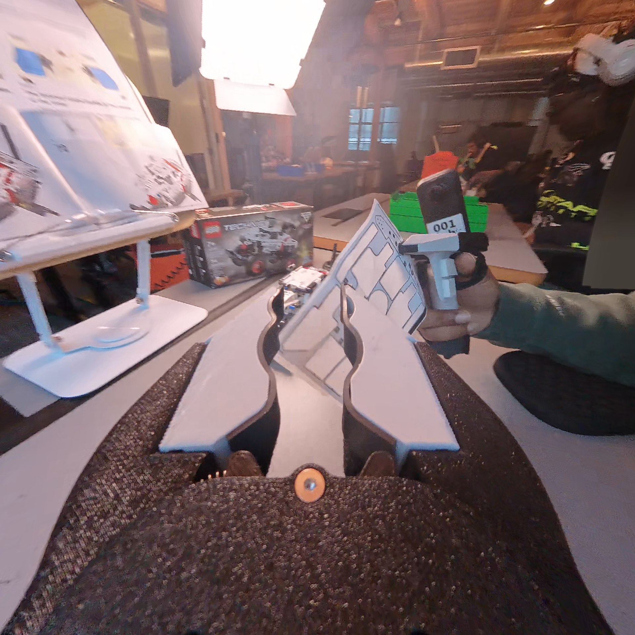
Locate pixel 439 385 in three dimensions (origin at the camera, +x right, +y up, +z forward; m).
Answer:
(0.036, -0.020, 0.079)

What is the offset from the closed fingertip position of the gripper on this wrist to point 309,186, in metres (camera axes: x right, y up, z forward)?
(-0.106, 1.776, 3.494)

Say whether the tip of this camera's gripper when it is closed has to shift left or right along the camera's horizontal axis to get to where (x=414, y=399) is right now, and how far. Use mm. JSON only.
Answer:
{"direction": "right", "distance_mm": 27}

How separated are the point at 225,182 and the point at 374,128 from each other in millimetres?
2748

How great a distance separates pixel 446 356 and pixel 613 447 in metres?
0.19

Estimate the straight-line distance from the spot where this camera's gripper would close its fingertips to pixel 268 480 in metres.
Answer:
0.11

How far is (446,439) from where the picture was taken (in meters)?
0.07

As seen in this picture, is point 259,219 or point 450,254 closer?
point 450,254

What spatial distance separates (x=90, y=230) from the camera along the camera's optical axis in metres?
0.31

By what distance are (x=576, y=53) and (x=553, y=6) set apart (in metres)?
5.96

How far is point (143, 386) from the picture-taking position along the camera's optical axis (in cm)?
32.9

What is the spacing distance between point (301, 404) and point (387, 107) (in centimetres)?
580.1

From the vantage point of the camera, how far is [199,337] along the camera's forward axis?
41.8 centimetres

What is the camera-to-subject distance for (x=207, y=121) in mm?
4124

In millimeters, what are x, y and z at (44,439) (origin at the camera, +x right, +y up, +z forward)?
(-273, -122, 267)

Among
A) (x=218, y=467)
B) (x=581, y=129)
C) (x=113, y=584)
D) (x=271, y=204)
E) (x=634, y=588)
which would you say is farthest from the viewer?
(x=581, y=129)

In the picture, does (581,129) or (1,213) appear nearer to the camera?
(1,213)

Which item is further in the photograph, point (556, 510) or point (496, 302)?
point (496, 302)

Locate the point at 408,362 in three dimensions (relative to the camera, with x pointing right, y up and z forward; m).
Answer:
(0.030, -0.015, 0.087)

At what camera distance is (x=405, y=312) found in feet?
0.69

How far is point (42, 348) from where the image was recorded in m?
0.38

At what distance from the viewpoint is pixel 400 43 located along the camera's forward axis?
14.200ft

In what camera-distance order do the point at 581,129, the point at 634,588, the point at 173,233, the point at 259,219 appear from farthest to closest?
the point at 173,233 > the point at 581,129 > the point at 259,219 > the point at 634,588

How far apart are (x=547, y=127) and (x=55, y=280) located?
6.22m

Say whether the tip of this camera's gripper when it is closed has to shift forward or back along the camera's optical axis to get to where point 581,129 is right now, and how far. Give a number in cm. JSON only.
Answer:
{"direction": "forward", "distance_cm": 58.6}

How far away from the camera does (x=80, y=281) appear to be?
2.05 meters

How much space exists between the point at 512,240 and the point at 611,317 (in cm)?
63.1
